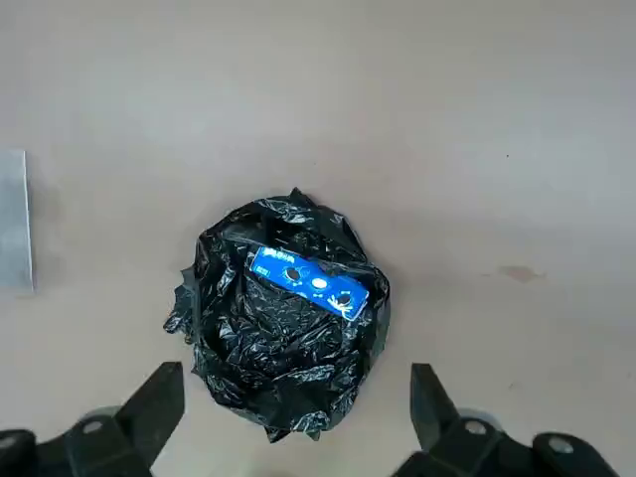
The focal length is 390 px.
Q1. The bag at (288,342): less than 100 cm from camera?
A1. Yes.

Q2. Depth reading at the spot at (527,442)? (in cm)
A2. The distance between the lens and the spot at (527,442) is 69.5 cm.

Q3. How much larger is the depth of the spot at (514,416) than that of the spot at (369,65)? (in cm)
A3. Behind the spot at (369,65), at a greater camera distance, sits the spot at (514,416), by 11.6 cm.

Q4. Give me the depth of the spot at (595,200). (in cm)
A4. The spot at (595,200) lies at roughly 61.0 cm from the camera.

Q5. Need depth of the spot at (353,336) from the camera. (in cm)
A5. The spot at (353,336) is at a depth of 63.3 cm.

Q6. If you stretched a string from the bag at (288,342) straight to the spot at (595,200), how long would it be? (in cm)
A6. The spot at (595,200) lies at a distance from the bag at (288,342) of about 54.7 cm.

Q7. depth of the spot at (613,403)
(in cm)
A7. The range from the camera to the spot at (613,403) is 68.1 cm.

